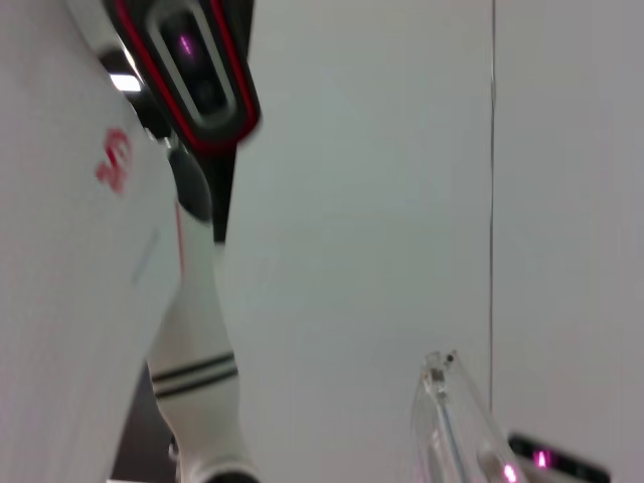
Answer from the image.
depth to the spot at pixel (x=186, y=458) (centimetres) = 46.0
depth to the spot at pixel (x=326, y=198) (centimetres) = 89.3
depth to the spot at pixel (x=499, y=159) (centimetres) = 89.0
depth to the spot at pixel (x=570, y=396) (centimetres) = 81.4
